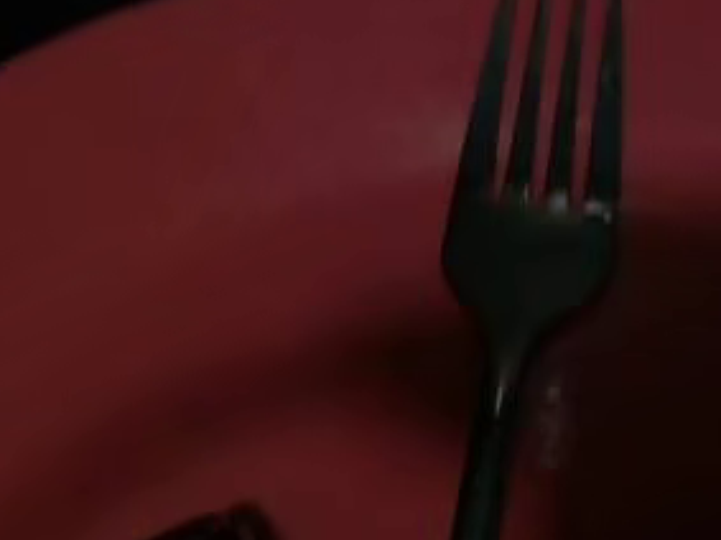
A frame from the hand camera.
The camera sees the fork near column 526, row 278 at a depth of 11.6 centimeters.
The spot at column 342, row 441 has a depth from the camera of 12.2 centimeters.
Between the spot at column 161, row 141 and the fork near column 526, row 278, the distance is 5.3 centimeters.
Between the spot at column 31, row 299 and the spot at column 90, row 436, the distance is 1.9 centimeters.
